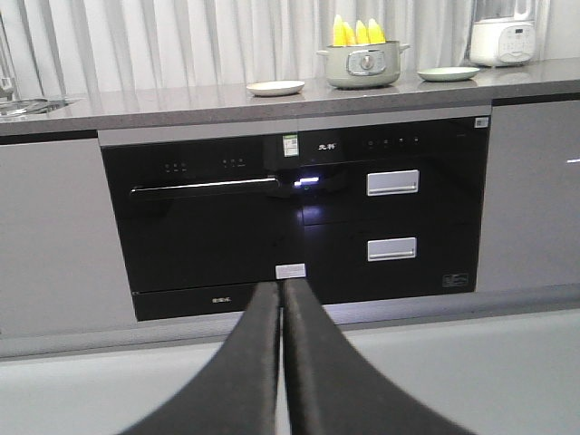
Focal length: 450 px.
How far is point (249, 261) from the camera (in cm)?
150.0
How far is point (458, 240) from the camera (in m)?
1.521
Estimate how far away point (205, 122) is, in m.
1.324
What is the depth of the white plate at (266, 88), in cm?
144.8
